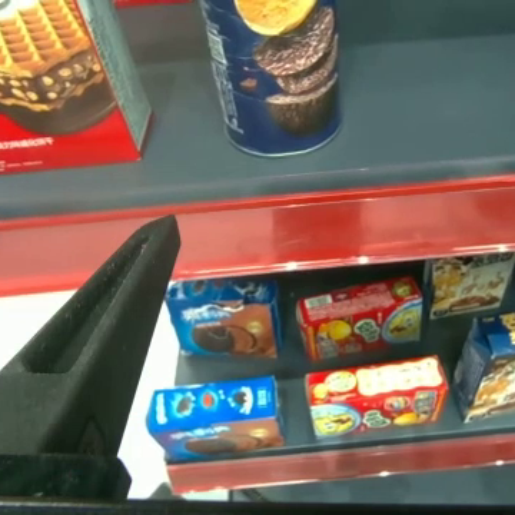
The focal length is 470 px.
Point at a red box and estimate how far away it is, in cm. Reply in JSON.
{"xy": [382, 395], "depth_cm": 43.8}
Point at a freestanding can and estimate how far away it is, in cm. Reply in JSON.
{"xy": [273, 37], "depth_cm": 18.1}
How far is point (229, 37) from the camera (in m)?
0.181
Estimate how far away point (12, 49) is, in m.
0.184
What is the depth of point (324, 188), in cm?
21.7
